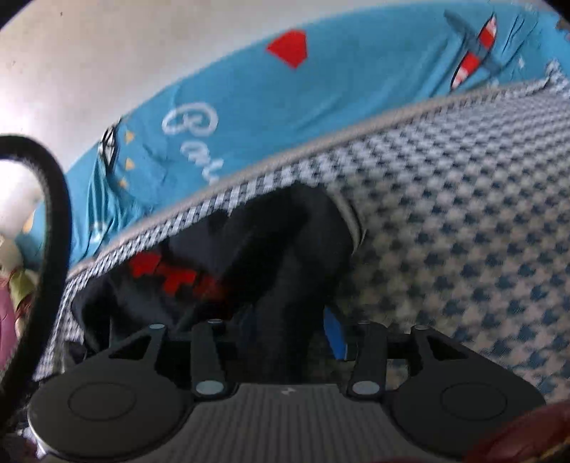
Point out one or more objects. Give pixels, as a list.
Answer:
- black cable (53, 214)

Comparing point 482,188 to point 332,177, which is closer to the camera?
point 482,188

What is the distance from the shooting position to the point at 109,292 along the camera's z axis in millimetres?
226

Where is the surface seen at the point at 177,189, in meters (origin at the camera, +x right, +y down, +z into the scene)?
(-0.167, -0.085, 0.375)

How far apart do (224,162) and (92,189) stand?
254 mm

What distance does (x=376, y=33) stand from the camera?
0.258m

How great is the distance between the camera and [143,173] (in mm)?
361

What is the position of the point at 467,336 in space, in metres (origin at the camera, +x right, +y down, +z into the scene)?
(0.118, 0.060, 0.137)

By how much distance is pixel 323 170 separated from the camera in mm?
295

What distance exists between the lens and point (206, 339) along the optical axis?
79mm

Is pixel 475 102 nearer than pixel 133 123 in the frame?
Yes

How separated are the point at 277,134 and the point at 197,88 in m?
0.133

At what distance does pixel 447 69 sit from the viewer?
0.880ft

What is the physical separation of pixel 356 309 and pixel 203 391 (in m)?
0.148

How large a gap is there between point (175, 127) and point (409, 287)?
0.353m

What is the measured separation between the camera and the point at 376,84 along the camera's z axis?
0.965 feet

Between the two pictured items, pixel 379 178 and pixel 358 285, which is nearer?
pixel 358 285

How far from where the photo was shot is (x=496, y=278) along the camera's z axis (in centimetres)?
14.7
